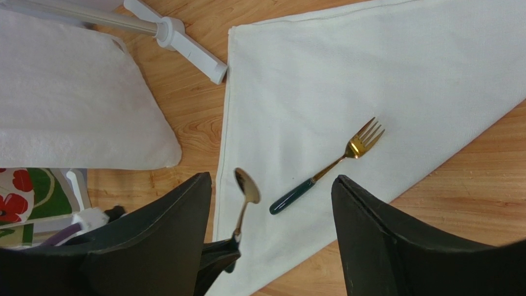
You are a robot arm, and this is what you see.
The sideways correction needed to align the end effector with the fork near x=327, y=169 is 6.9 cm right.
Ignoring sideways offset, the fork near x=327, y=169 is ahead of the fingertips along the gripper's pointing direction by 13.7 cm.
